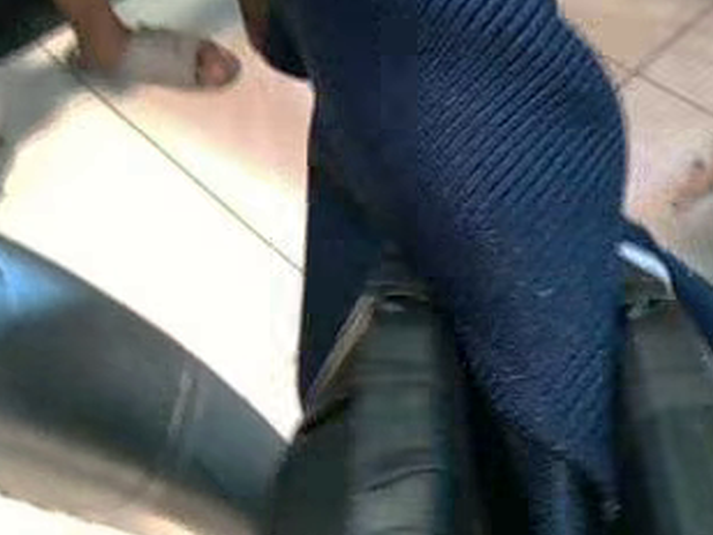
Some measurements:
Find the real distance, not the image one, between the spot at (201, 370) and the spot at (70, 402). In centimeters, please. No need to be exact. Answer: Best guess: 8 centimeters.
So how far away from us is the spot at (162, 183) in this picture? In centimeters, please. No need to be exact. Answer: Approximately 123 centimeters.
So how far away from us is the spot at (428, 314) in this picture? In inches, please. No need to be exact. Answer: Approximately 3 inches.
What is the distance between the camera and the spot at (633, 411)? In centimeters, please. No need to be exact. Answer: Maybe 7 centimeters.
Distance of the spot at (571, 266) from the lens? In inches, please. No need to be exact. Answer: Maybe 3 inches.
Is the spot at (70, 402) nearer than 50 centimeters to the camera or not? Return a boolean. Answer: True
